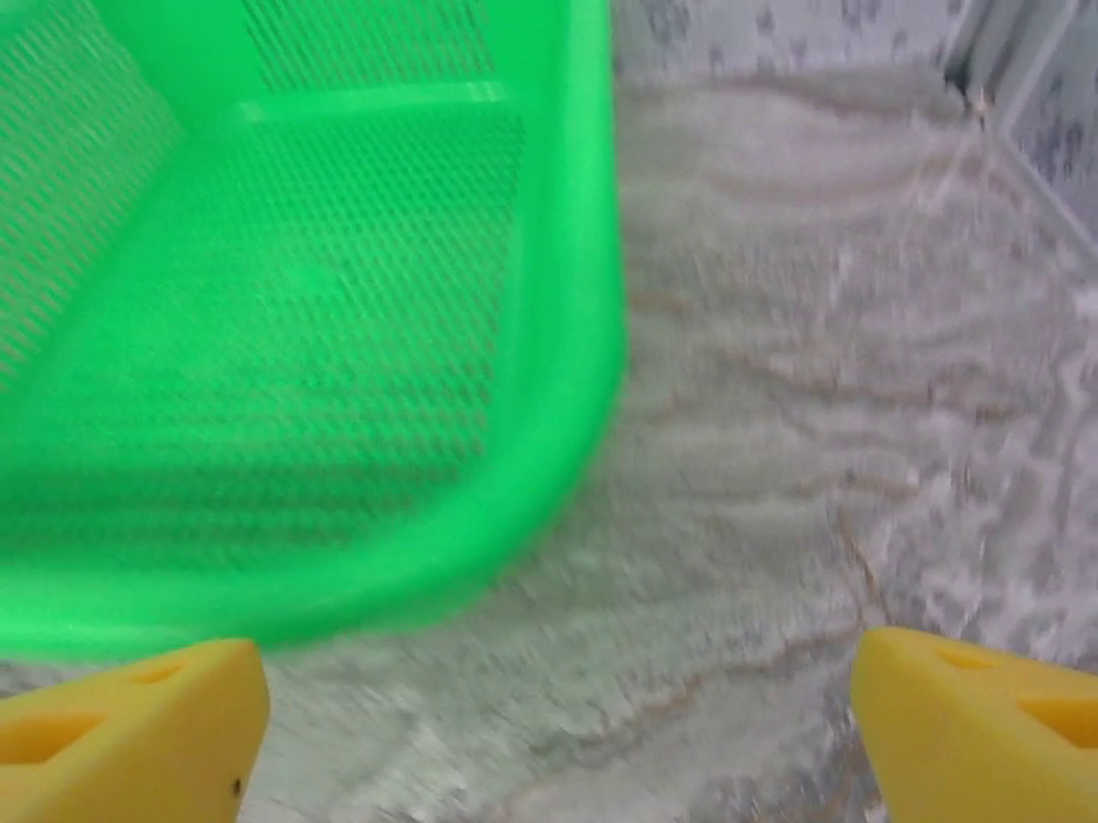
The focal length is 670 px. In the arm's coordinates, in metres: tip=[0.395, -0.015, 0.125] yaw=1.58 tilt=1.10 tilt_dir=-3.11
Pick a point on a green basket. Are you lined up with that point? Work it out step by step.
Green basket: at (573, 359)
Where the gripper would land if lowered vertically: (581, 793)
Gap right in the picture ≈ 0.004 m
Gap up in the picture ≈ 0.067 m
Picture right, in the arm's axes = (cos(yaw), sin(yaw)) = (cos(1.58), sin(1.58)) = (-0.009, 1.000)
Picture up, in the arm's axes = (-sin(yaw), cos(yaw)) = (-1.000, -0.009)
Move = gap right · picture right + gap up · picture up = 0.004 · (-0.009, 1.000) + 0.067 · (-1.000, -0.009) = (-0.067, 0.003) m
New position = tip + move = (0.395, -0.015) + (-0.067, 0.003) = (0.328, -0.012) m
Length of the move = √((-0.067)² + 0.003²) = 0.067 m
Lined up (within 0.02 m)? 0.067 ≥ 0.02, so no
